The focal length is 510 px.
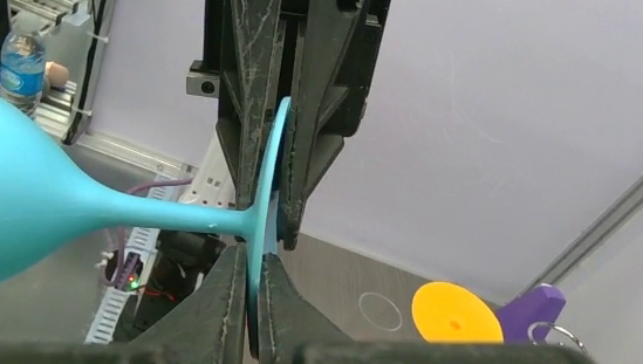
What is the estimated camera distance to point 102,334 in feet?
2.02

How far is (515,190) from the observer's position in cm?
103.4

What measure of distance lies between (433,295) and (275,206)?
29.3 cm

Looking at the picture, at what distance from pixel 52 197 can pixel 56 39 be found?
1.16 meters

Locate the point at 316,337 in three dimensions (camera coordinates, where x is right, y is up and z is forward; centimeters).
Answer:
(-0.1, -2.6, 8.3)

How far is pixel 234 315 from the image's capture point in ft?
0.31

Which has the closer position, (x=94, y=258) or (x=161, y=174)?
(x=94, y=258)

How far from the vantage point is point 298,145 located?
0.520ft

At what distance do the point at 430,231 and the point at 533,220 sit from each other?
0.20 metres

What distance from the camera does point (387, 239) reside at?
109.7 cm

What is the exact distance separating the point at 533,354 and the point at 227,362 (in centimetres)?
5.3

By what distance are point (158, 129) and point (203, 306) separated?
2.927ft

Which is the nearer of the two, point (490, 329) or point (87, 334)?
point (490, 329)

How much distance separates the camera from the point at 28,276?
0.62m

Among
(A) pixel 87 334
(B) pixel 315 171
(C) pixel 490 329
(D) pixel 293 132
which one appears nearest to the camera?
(D) pixel 293 132

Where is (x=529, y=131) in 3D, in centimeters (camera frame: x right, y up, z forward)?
(37.2, 8.9, 96.6)

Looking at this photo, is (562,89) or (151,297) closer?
(151,297)

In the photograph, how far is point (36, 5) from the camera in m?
1.18

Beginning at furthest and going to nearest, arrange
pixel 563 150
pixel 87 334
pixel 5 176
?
pixel 563 150 → pixel 87 334 → pixel 5 176

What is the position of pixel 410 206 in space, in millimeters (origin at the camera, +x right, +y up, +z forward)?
(176, -51, 1052)

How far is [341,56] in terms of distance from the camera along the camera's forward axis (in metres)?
0.17

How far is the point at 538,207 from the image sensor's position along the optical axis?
3.474 ft

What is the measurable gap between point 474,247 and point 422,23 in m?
0.50
